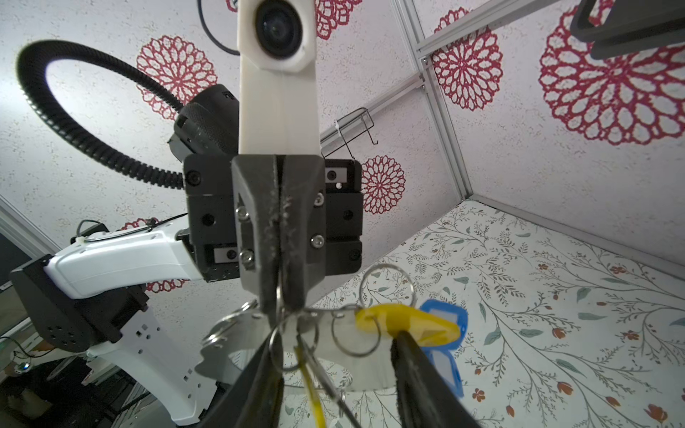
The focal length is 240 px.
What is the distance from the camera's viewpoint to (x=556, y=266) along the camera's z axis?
1.446ft

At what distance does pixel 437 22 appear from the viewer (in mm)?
542

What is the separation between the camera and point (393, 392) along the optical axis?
413mm

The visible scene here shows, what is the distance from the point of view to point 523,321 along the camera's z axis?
1.306 feet

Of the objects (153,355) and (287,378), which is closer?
(153,355)

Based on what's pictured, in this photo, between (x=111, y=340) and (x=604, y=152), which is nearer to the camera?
(x=111, y=340)

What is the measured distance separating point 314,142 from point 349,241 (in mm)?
62

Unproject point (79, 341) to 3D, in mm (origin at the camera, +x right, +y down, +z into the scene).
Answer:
(-316, 152, 289)

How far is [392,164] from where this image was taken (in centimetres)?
71.5

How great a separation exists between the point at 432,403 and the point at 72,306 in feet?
1.345

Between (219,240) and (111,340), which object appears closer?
(219,240)

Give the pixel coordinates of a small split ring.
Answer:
(355, 355)

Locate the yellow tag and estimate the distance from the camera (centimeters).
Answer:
[404,323], 8.8 centimeters

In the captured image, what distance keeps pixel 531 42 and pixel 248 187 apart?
531 mm

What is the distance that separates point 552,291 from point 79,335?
688mm

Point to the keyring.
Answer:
[277,352]

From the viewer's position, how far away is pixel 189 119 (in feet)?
0.608

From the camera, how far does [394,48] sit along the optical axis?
62.7cm

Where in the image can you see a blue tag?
(444, 315)

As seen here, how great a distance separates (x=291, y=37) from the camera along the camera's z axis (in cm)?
11.3

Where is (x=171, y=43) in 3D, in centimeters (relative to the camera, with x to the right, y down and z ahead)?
(-37.1, -33.8, 52.5)
